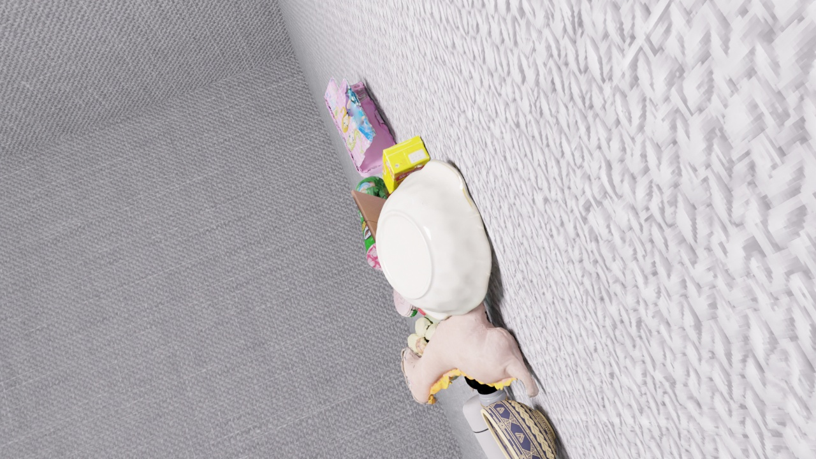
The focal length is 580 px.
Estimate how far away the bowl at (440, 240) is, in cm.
71.9
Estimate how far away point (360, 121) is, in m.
1.03
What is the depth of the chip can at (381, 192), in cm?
112.7
